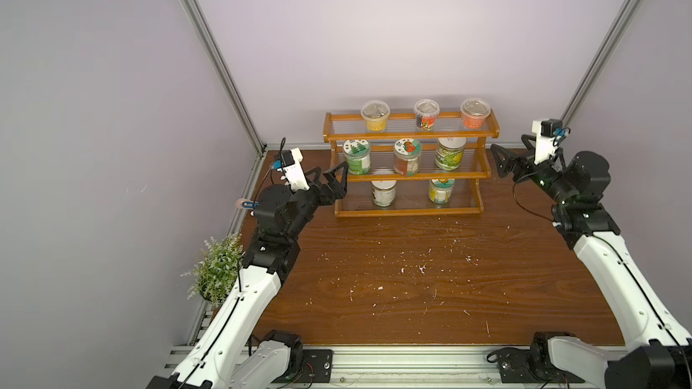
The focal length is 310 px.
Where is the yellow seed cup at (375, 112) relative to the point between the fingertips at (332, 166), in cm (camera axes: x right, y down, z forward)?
9.8, -15.0, 10.5
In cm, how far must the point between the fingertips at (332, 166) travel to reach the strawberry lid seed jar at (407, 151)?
25.0
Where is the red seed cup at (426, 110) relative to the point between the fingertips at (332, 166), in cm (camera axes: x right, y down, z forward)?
23.8, -15.7, 10.9
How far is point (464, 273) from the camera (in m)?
0.911
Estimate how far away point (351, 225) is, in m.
1.016
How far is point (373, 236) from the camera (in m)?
0.985
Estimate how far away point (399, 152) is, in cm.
88.8
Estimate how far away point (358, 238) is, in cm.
97.9
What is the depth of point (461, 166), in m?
0.974
